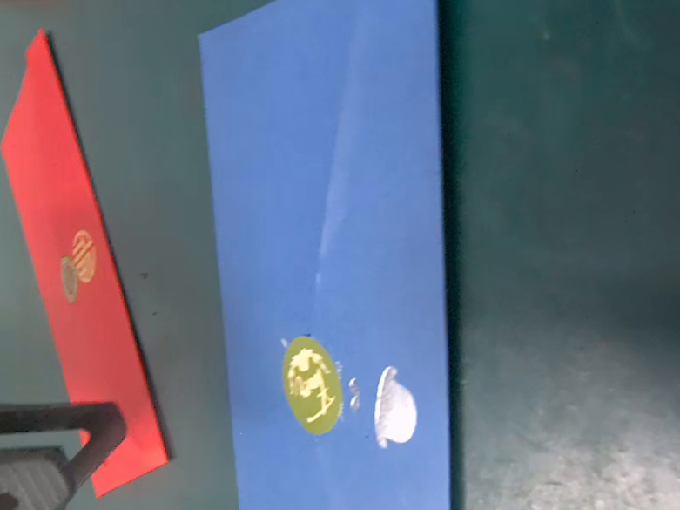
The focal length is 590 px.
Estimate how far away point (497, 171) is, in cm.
13.6
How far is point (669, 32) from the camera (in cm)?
10.8
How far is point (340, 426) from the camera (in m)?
0.188
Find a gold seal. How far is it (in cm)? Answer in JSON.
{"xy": [306, 369], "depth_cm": 19.5}
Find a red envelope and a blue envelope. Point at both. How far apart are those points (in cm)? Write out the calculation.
Red envelope: pixel (57, 201), depth ≈ 32.7 cm
Blue envelope: pixel (324, 67), depth ≈ 17.0 cm
Difference in the image plane ≈ 16.0 cm
Depth difference = 32.7 - 17.0 = 15.7 cm
Straight-line distance = √(difference in the image plane² + depth difference²) = √(16.0² + 15.7²) = 22.4 cm
